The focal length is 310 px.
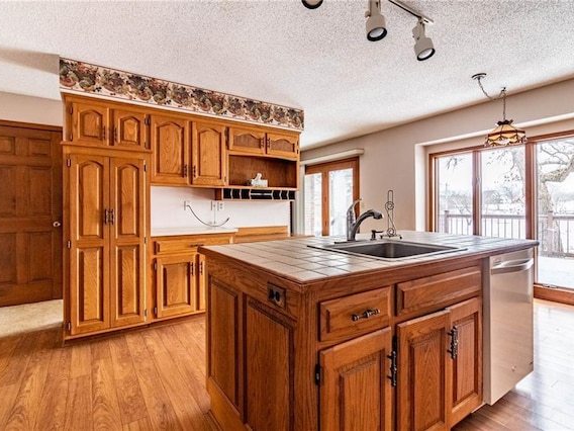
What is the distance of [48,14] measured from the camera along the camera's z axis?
81.9 inches

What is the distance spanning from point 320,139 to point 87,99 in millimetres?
4127

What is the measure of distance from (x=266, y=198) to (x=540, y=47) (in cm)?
303

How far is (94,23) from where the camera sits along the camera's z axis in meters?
2.19

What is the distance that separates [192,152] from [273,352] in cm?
264

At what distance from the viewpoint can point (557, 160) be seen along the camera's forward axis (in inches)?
147

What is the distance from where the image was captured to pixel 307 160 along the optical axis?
688cm

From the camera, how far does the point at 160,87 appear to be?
313 centimetres

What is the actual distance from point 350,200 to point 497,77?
3.30 meters

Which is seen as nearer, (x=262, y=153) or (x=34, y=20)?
(x=34, y=20)

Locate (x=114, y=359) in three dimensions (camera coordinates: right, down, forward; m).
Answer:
(-1.35, 1.12, 2.39)

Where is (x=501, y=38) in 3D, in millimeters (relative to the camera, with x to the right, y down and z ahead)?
(1699, -1396, 2463)

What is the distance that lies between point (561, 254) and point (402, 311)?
3.75 meters

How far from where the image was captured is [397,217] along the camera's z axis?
520 centimetres

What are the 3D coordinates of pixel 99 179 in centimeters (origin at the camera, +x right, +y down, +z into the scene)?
(-168, -32, 273)

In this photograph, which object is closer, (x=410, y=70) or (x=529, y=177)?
(x=410, y=70)

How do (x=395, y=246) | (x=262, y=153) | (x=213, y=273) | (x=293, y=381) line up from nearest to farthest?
(x=293, y=381) < (x=213, y=273) < (x=395, y=246) < (x=262, y=153)

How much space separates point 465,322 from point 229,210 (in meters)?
2.88

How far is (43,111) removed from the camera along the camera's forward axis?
12.1ft

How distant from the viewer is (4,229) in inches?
139

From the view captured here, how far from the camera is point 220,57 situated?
2.70 meters

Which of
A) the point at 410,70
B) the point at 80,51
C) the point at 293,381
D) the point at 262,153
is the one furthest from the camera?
the point at 262,153

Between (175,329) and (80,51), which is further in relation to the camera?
(175,329)
